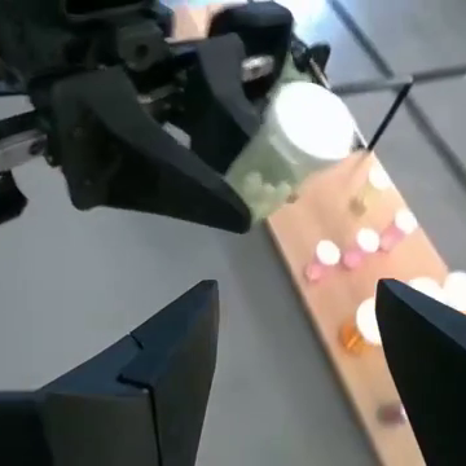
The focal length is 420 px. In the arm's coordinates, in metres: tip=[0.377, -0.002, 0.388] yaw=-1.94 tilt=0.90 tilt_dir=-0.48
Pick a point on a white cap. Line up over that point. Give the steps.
White cap: pixel (461, 286)
Going straight down, the gripper lands at: (224, 437)
Offset right in the picture ≈ 0.248 m
Offset up in the picture ≈ 0.145 m
Picture right, in the arm's axes = (cos(yaw), sin(yaw)) = (cos(-1.94), sin(-1.94)) = (-0.361, -0.933)
Picture up, in the arm's axes = (-sin(yaw), cos(yaw)) = (0.933, -0.361)
Move = offset right · picture right + offset up · picture up = 0.248 · (-0.361, -0.933) + 0.145 · (0.933, -0.361) = (0.046, -0.284) m
Goal = tip + move = (0.377, -0.002) + (0.046, -0.284) = (0.423, -0.286) m
Length of the move = √(0.046² + (-0.284)²) = 0.288 m
Already lined up (within 0.02 m)? 0.288 ≥ 0.02, so no
